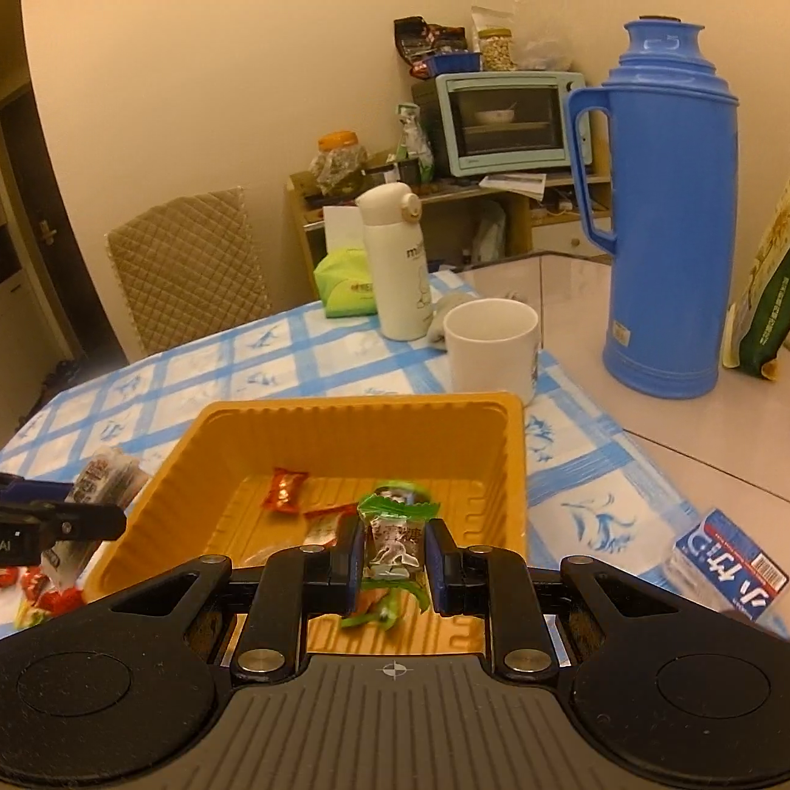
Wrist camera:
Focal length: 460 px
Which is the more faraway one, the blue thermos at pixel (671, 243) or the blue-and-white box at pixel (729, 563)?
blue thermos

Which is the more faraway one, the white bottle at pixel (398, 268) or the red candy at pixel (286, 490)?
white bottle

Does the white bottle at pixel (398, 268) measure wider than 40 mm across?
Yep

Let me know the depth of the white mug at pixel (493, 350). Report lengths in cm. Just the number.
36.2

